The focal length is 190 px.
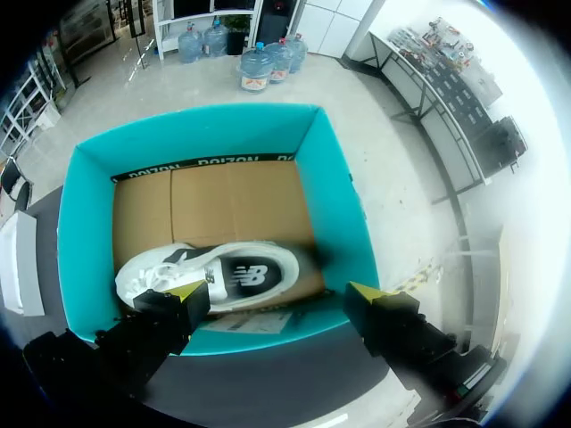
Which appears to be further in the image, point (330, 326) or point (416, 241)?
point (416, 241)

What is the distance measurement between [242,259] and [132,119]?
6.004 ft

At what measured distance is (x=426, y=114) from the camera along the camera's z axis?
1684 millimetres

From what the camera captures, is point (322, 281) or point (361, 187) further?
point (361, 187)

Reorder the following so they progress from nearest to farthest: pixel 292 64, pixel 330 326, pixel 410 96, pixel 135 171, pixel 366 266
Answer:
pixel 330 326
pixel 366 266
pixel 135 171
pixel 292 64
pixel 410 96

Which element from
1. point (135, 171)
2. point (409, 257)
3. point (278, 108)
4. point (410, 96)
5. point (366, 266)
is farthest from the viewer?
point (410, 96)

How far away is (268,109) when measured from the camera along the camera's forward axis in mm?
235

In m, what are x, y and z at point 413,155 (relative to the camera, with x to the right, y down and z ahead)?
(1.542, -0.697, 1.687)

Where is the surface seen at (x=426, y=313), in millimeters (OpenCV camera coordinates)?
(1433, 948, 1224)

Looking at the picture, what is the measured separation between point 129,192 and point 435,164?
2878 millimetres

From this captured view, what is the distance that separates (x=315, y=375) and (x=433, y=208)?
208.8 centimetres

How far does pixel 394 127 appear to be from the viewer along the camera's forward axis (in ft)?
5.733

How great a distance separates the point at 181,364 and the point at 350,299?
345 mm

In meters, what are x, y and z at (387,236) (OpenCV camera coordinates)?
(0.863, 0.165, 1.325)

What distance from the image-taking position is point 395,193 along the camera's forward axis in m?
1.463

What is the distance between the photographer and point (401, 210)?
1427mm

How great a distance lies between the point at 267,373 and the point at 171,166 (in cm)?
43.0

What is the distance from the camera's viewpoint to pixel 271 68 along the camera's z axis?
1.246 meters

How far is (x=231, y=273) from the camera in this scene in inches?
9.75

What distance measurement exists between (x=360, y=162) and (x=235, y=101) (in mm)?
1197

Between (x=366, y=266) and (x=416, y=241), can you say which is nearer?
(x=366, y=266)

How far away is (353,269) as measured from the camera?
0.769ft

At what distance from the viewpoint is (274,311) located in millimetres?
263
